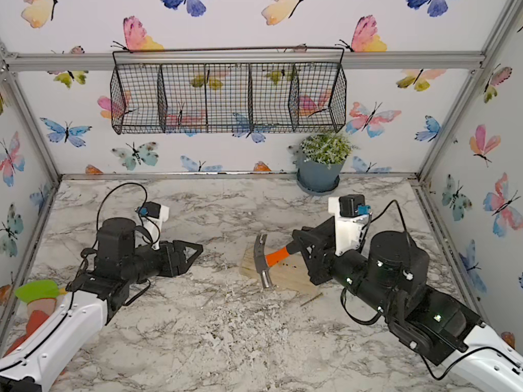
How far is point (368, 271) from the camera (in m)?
0.532
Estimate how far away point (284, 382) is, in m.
0.845
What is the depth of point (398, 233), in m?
0.520
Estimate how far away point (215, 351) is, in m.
0.886
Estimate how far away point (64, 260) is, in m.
1.044
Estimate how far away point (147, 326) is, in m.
0.921
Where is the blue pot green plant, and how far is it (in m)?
(319, 158), 1.099 m
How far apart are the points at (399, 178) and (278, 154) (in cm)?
39.0
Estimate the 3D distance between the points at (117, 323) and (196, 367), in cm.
21.9
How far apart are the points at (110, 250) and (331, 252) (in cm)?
35.5
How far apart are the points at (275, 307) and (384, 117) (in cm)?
63.1
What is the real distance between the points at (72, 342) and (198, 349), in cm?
42.2
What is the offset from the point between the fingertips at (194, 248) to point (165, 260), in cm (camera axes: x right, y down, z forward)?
-4.7, 1.4, -9.4
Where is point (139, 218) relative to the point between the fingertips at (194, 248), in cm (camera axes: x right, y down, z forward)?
-9.7, -6.5, -9.3
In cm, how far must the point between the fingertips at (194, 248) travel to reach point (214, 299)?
20.3
